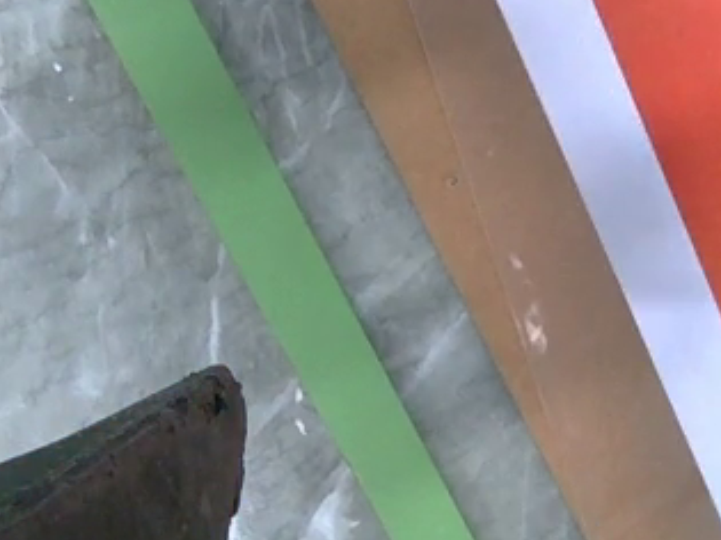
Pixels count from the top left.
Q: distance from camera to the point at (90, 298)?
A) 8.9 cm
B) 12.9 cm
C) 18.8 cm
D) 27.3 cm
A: D)
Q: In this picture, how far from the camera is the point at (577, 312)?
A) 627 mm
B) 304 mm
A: B)
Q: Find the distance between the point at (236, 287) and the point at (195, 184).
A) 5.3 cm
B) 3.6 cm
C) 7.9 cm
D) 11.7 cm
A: B)
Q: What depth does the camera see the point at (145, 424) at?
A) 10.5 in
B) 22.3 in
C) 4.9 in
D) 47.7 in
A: C)
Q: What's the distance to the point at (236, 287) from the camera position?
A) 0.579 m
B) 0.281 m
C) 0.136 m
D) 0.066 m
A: B)
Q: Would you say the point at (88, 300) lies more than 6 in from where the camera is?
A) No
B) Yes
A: B)
